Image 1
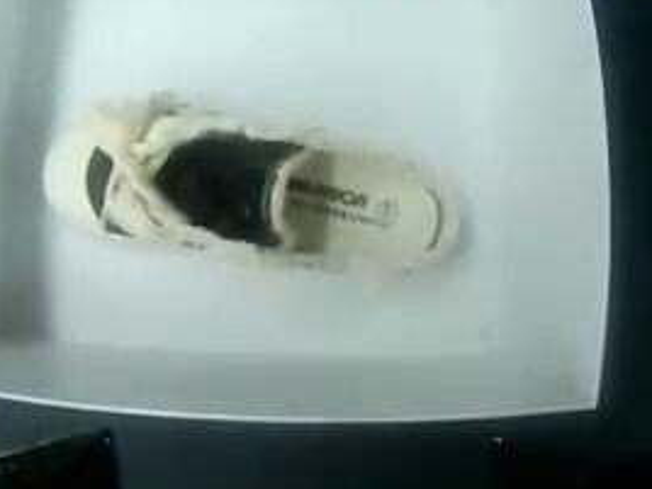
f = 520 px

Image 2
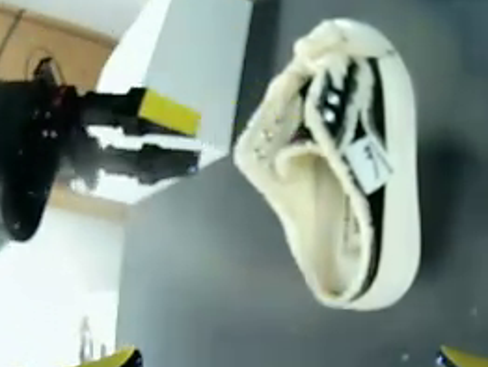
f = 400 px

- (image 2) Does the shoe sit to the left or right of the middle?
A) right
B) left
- A
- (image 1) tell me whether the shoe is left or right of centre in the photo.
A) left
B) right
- A
